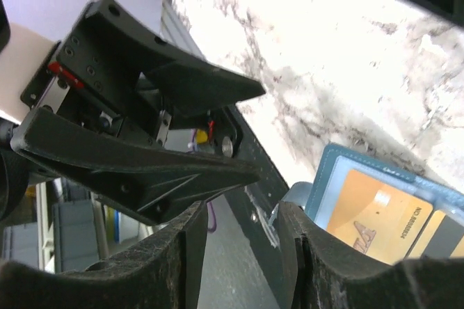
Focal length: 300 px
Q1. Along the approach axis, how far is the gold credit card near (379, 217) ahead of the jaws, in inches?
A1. 0.8 inches

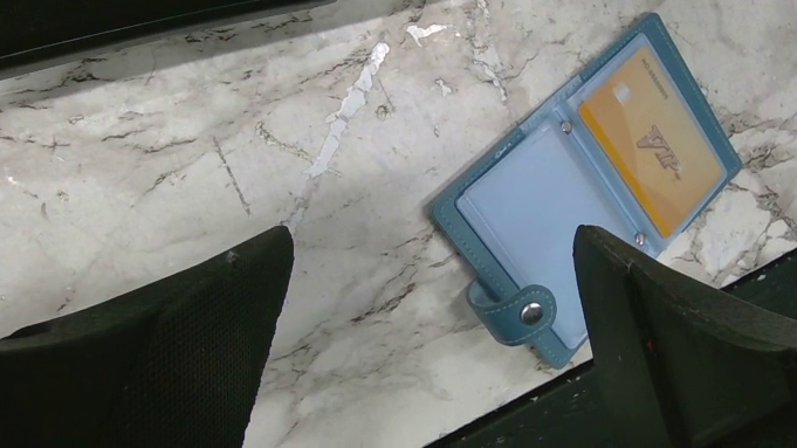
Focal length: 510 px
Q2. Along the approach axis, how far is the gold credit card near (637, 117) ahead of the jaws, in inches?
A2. 4.0 inches

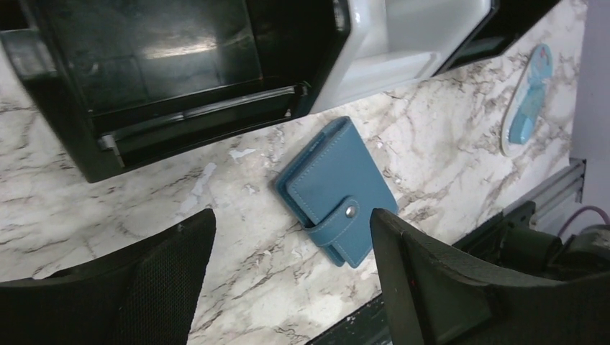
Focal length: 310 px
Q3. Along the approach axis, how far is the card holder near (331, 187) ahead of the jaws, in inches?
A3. 2.3 inches

